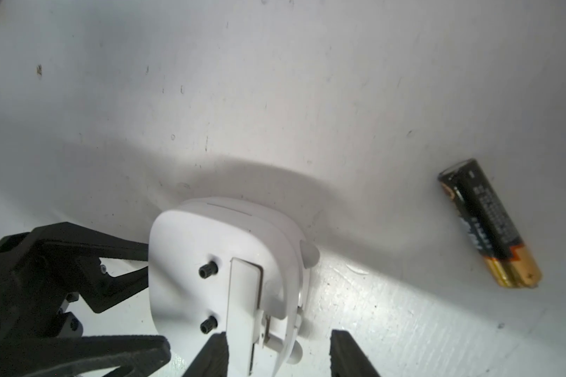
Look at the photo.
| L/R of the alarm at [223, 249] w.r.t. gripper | left |
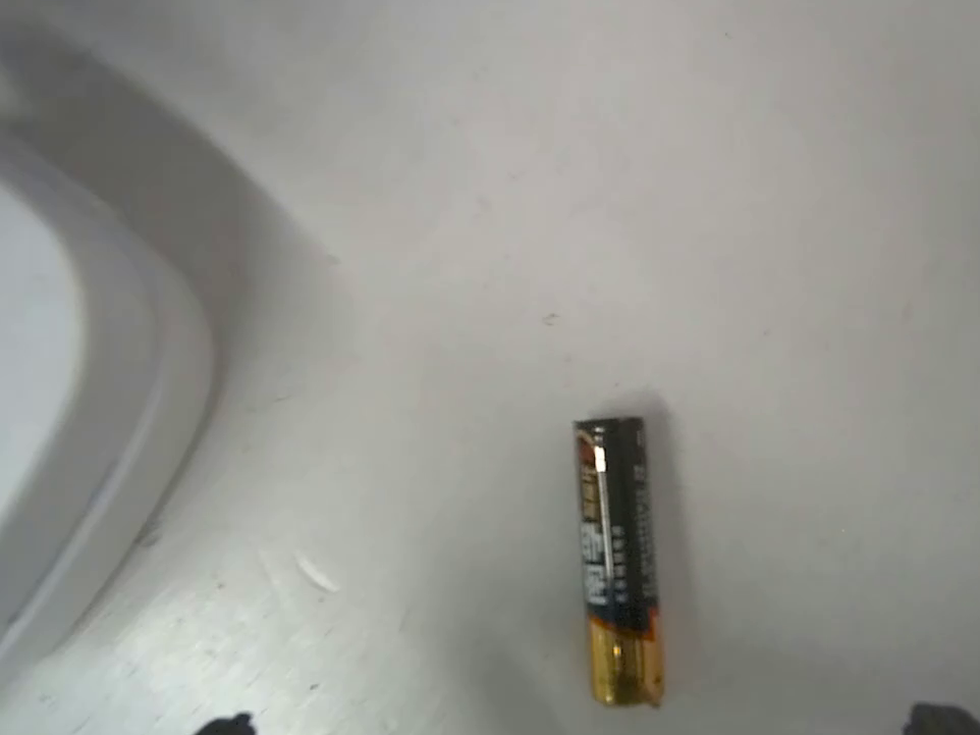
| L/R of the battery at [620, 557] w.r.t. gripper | right |
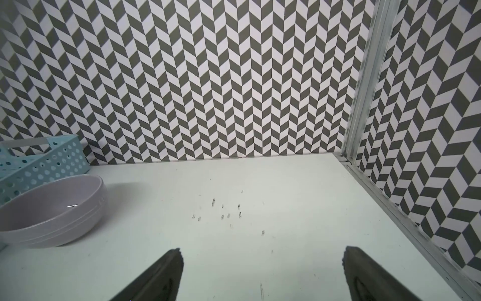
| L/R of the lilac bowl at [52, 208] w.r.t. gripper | left |
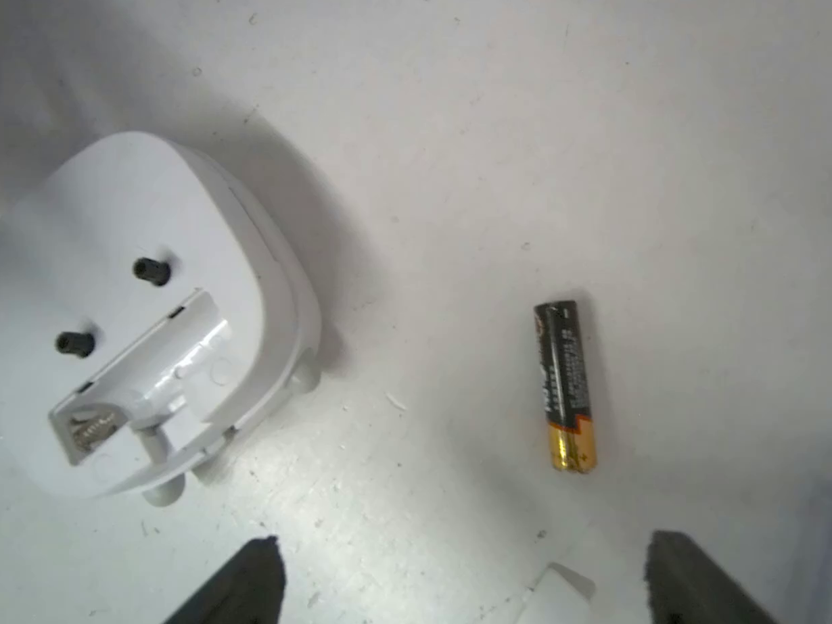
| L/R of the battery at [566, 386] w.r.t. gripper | right |
